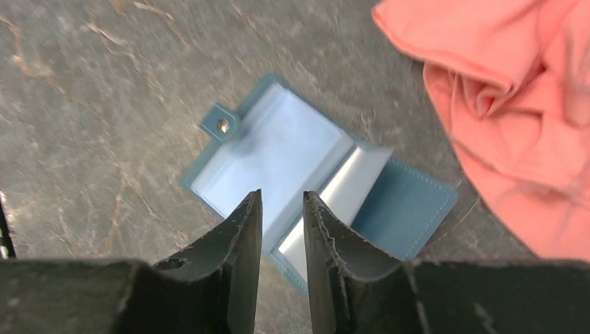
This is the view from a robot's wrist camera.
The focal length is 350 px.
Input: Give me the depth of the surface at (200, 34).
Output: Maybe 26cm.
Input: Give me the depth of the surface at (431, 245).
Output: Maybe 24cm.
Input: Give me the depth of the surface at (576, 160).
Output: Maybe 21cm.
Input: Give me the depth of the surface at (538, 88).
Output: Maybe 22cm.
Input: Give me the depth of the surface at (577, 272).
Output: Maybe 3cm.
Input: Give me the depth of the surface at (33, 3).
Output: Maybe 27cm.
